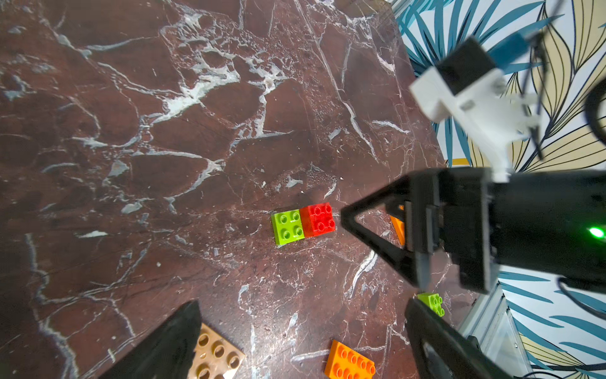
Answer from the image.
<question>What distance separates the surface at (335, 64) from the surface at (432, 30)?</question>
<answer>about 15.3 inches</answer>
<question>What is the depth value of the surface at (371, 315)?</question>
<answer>about 11.2 inches</answer>
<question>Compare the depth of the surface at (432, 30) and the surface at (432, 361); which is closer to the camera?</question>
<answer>the surface at (432, 361)</answer>
